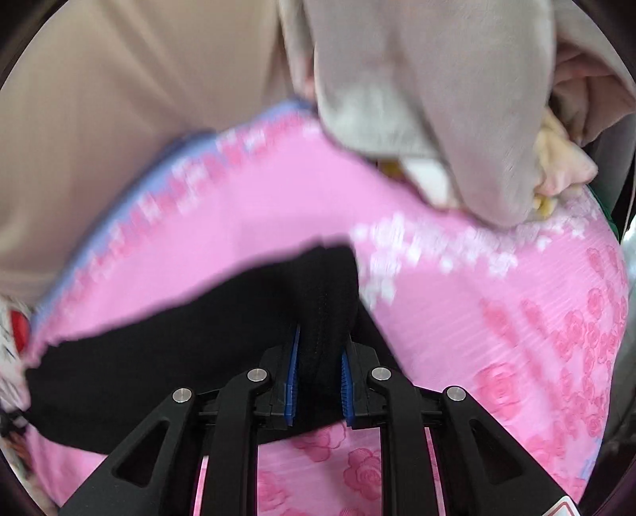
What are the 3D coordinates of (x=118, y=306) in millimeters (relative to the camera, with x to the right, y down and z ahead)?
(-254, 50, 232)

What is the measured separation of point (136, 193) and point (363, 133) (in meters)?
0.435

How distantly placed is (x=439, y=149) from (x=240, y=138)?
0.926 ft

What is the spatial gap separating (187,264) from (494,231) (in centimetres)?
30.0

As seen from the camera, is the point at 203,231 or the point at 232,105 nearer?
the point at 203,231

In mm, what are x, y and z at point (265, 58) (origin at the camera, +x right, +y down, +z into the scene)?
(-79, -305, 257)

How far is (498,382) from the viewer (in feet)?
0.325

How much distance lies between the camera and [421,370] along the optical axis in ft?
0.390

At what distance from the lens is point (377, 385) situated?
71 millimetres

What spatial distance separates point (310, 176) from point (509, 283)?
0.208 metres

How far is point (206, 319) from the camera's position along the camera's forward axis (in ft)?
0.541

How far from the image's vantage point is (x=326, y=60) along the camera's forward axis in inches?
7.86

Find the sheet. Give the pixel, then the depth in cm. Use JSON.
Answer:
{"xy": [477, 317], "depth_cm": 12.7}

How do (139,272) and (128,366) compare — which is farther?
(139,272)

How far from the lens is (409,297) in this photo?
0.145m

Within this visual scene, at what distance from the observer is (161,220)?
0.969 feet

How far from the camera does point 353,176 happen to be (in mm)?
220

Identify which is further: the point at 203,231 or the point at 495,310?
the point at 203,231
